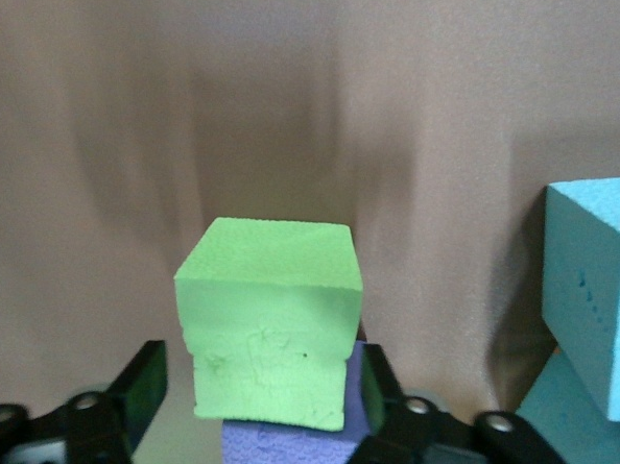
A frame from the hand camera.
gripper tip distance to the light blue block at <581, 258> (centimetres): 12.2
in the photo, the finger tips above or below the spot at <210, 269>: below
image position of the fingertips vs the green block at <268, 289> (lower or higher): lower
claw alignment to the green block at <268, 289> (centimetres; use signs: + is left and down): -0.4, -4.3
